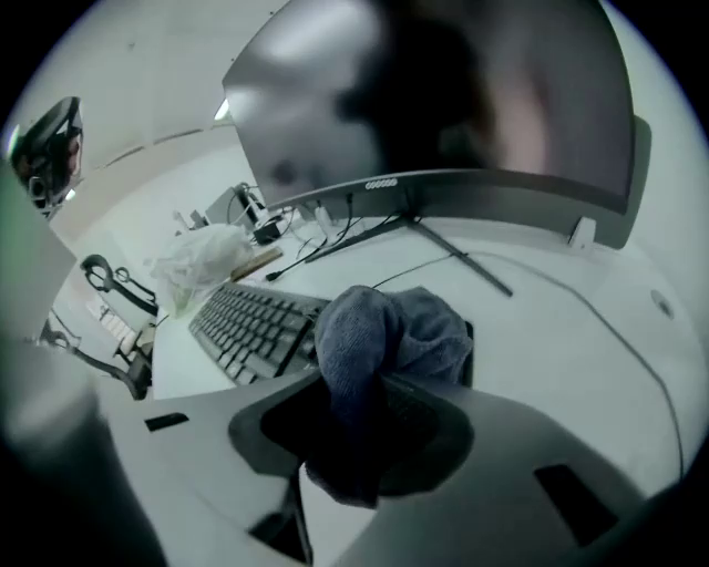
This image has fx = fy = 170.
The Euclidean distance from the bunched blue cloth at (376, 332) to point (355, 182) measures 21 cm.
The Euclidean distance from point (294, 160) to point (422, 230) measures 25 cm.
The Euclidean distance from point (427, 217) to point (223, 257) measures 50 cm.
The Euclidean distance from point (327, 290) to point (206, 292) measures 36 cm.
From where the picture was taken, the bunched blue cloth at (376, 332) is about 9 cm away.
